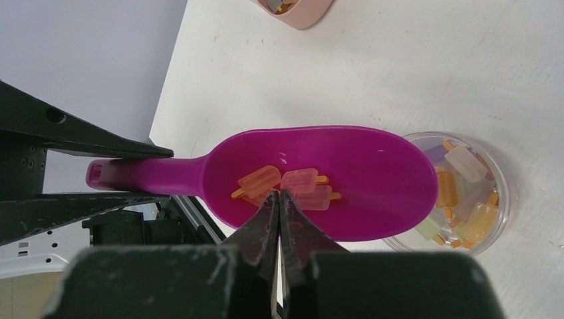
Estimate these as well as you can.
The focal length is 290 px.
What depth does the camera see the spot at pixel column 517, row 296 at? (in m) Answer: roughly 0.187 meters
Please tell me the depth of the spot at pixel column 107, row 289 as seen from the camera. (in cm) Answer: roughly 3.1 centimeters
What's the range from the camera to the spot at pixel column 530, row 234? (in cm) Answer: roughly 18.6 centimeters
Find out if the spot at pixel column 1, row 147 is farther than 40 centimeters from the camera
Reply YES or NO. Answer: NO
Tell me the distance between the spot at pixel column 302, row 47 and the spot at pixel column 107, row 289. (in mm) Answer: roughly 350 millimeters
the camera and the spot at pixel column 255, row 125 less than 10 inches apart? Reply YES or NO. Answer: NO
